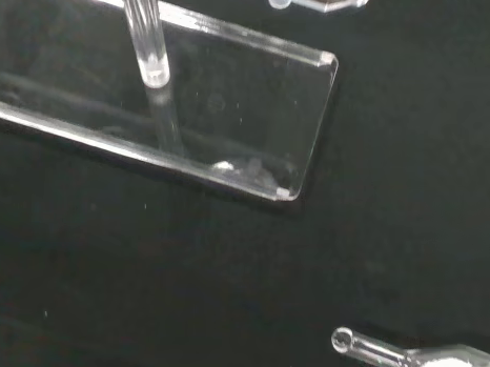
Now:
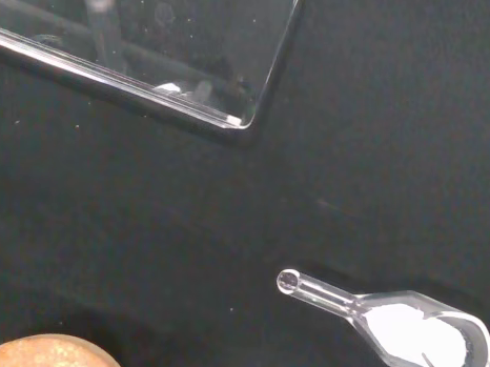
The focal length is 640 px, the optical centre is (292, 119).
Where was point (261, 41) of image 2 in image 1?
[303, 119]
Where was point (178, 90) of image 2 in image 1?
[231, 168]
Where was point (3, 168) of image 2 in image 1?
[83, 249]
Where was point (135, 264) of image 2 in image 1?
[201, 331]
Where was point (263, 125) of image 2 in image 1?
[310, 195]
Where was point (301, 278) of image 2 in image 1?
[354, 336]
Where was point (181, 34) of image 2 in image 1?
[232, 118]
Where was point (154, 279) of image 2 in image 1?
[218, 344]
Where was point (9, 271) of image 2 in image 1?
[91, 342]
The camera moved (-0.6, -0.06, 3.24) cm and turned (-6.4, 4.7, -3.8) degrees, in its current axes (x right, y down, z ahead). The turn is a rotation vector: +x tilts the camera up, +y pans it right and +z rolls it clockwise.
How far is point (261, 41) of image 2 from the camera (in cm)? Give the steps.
Match in image 1: (303, 119)
Lens distortion: small
Corrected for the turn = (303, 119) rotated by (6.4, -4.7, 3.8) degrees = (253, 46)
Parallax in x = 253 − 261 = -8 px, too small to triangulate
Estimated depth ≈ 34.0 cm
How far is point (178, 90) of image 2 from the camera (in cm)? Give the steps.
Match in image 1: (231, 168)
Lens distortion: small
Corrected for the turn = (231, 168) rotated by (6.4, -4.7, 3.8) degrees = (177, 91)
Parallax in x = 177 − 178 = -1 px, too small to triangulate
Estimated depth ≈ 32.3 cm
